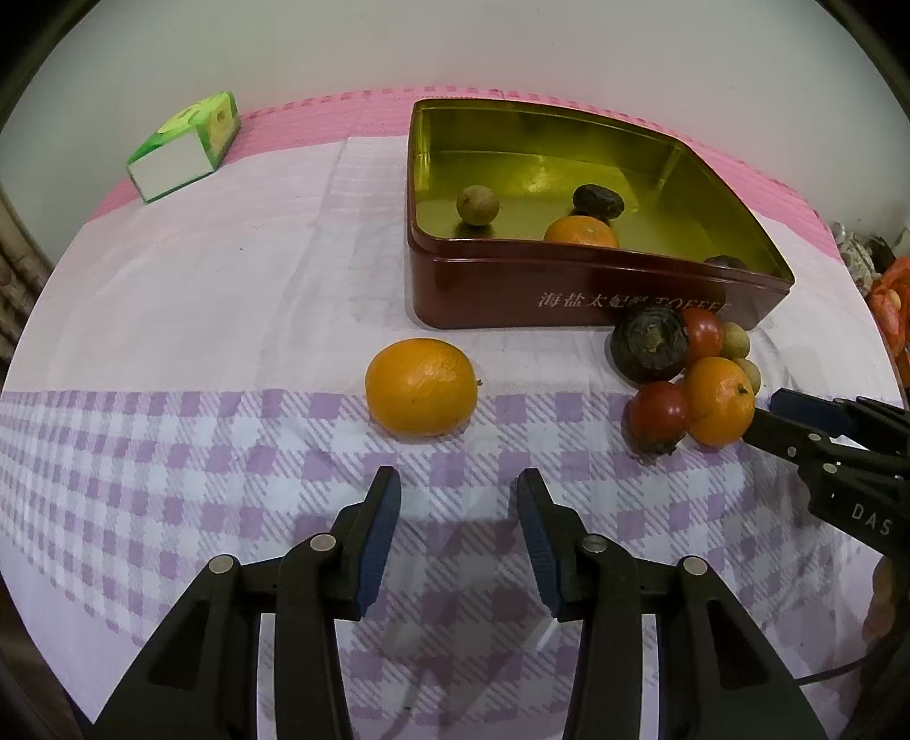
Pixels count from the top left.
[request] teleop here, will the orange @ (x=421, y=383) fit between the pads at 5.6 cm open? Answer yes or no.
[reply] yes
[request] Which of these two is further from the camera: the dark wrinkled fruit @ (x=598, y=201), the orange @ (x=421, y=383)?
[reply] the dark wrinkled fruit
